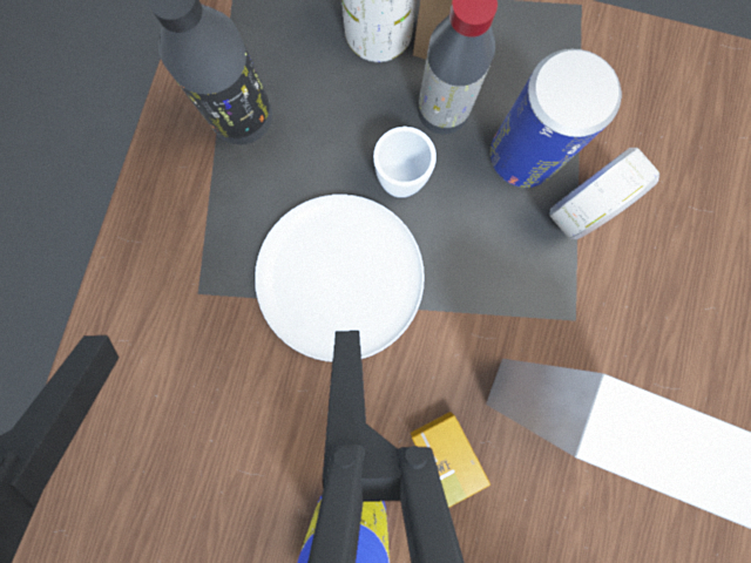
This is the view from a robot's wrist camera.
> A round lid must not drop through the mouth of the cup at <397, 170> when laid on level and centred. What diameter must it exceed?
45mm
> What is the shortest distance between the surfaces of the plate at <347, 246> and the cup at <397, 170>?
14mm
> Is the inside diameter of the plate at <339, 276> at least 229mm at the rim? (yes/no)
no
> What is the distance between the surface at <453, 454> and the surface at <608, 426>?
185mm
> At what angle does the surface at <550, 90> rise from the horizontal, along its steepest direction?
0°
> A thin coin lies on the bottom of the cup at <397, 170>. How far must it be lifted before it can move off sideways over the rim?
49mm
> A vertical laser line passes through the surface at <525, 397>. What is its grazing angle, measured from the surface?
0°
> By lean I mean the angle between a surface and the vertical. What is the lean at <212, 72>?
28°
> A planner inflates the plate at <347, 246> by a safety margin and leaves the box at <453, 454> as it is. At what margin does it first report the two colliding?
77mm
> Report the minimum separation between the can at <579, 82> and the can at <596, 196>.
23mm
